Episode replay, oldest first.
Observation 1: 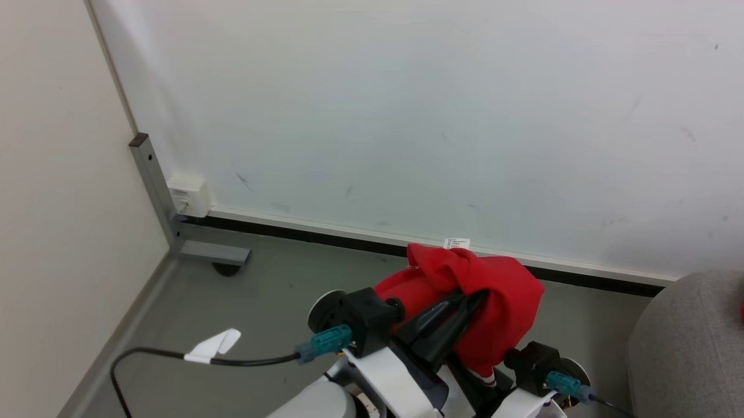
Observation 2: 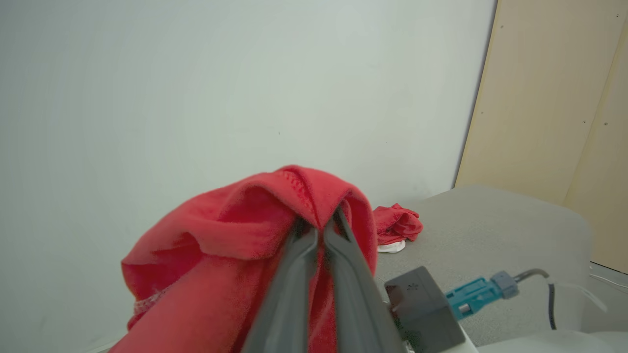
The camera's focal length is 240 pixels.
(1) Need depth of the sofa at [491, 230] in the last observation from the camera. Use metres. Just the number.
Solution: 0.654
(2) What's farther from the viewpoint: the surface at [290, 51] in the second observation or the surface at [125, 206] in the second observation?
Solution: surface at [290, 51] in the second observation
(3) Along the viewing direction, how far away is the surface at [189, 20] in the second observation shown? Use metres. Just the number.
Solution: 0.516
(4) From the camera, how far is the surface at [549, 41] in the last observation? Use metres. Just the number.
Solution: 1.024
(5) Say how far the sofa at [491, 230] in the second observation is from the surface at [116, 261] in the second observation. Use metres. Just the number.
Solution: 0.974
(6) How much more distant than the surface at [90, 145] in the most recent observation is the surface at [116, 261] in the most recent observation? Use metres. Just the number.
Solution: 0.082
